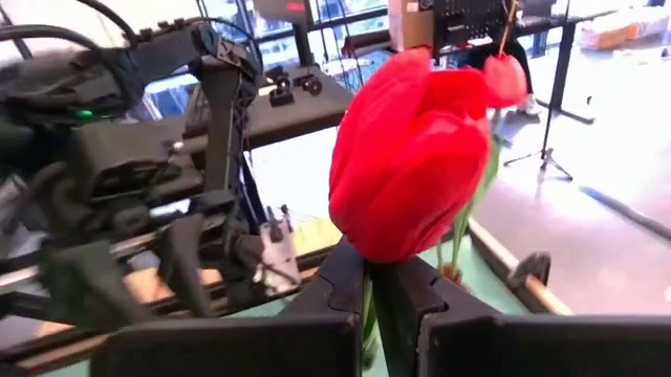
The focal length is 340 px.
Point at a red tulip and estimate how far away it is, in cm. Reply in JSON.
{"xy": [413, 157], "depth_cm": 7.2}
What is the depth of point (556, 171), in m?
2.164
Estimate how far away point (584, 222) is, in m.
1.745
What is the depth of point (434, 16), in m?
1.926
